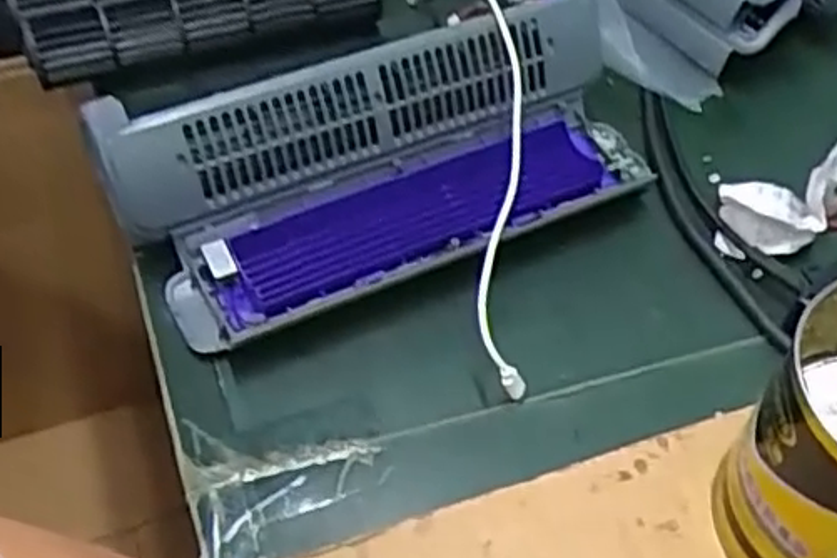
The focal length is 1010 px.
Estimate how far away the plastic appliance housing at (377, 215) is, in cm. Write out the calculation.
Edge pixels: (167, 308), (618, 132)
Real size ≈ 28.4 cm
Size in the image = √((618 - 167)² + (308 - 132)²) = 484 px
Depth = focal length × real size / size in the image = 1010 × 28.4 / 484 = 59.3 cm
